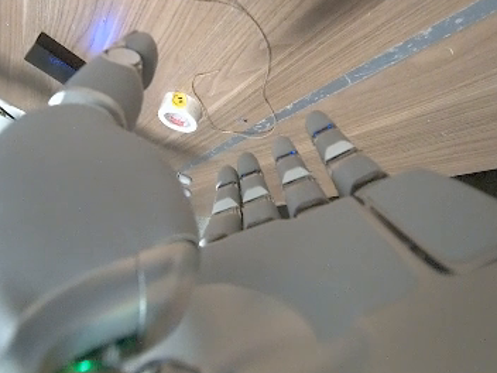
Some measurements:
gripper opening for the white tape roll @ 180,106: 2.5 inches
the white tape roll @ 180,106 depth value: 18.8 inches
